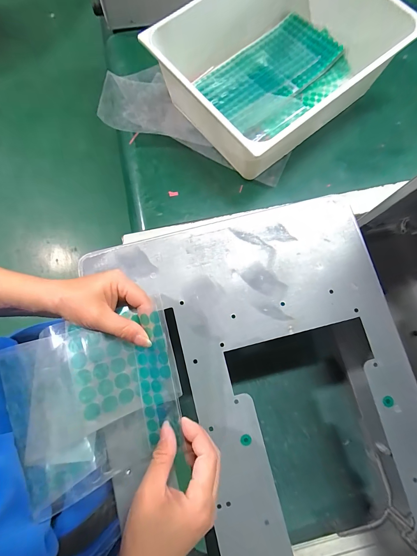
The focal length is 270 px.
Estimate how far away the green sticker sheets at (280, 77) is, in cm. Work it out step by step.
Edge pixels: (222, 114), (332, 36)
Real size ~ 25.9 cm
Size in pixels = sqrt((332 - 222)**2 + (114 - 36)**2) = 135 px
Distance from the camera = focal length * real size / size in pixels = 270 * 25.9 / 135 = 51.8 cm
